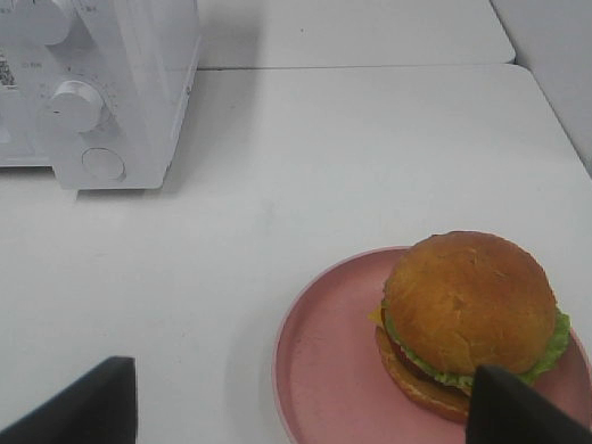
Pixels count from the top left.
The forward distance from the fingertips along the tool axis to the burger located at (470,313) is 185 mm.
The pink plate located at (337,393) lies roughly 274 mm from the fingertips.
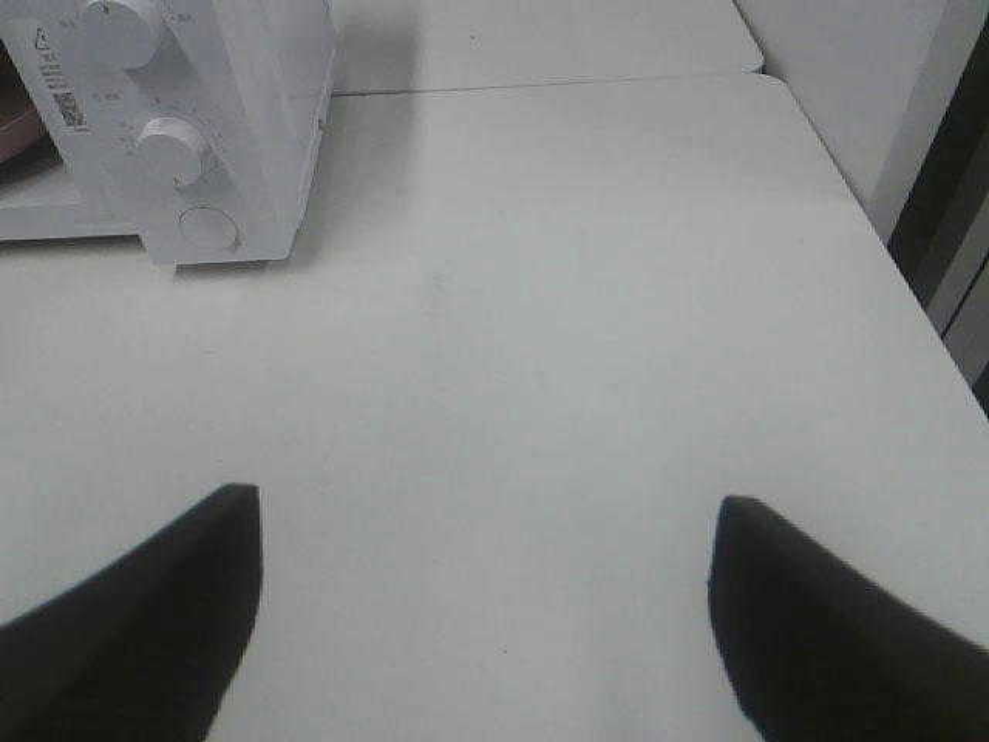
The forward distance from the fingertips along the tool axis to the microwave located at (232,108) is 362 mm.
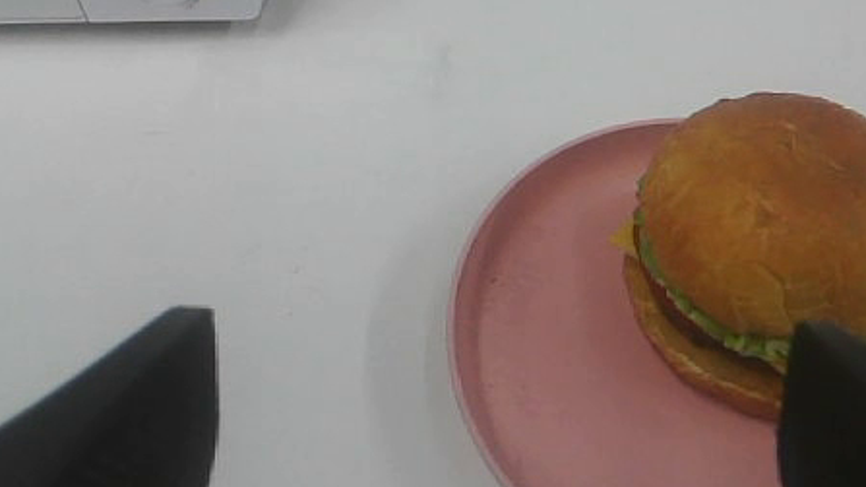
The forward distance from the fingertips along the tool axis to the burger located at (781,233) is 185 mm.
